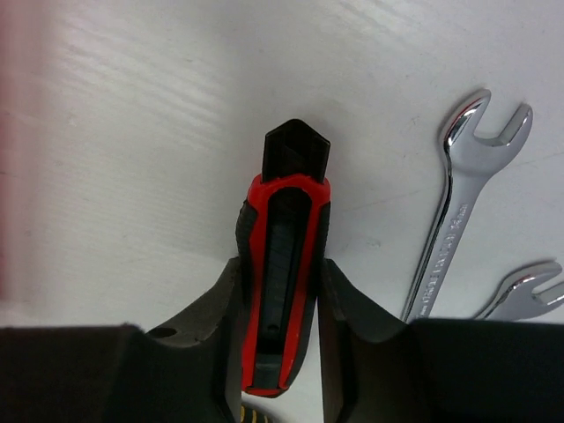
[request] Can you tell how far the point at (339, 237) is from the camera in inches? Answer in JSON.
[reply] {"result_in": 5.8}
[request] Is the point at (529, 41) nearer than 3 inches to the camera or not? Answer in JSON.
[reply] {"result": false}
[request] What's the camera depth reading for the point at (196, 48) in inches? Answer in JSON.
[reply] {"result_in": 4.1}
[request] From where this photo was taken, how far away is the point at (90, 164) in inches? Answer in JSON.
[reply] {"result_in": 4.9}
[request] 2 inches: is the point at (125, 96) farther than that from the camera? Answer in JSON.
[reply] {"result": true}
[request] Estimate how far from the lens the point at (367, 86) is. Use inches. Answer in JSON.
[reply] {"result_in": 4.4}
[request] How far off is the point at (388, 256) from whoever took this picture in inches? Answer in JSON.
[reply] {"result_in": 6.0}
